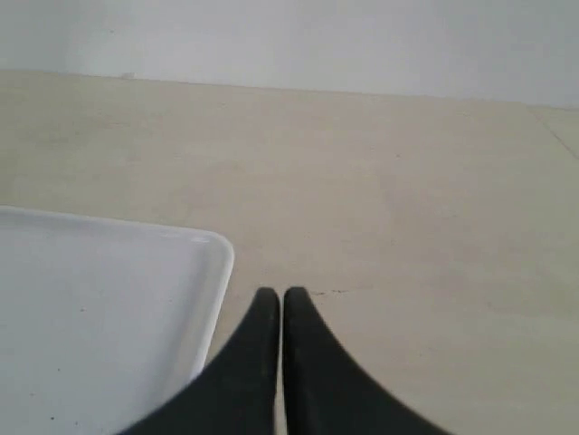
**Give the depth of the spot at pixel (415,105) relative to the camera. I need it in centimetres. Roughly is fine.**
66 cm

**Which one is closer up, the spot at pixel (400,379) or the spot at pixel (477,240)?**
the spot at pixel (400,379)

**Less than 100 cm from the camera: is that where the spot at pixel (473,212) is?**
yes

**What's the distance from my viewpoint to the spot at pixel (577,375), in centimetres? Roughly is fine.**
30 cm

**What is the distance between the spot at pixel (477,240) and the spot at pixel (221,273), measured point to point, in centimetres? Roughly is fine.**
23 cm

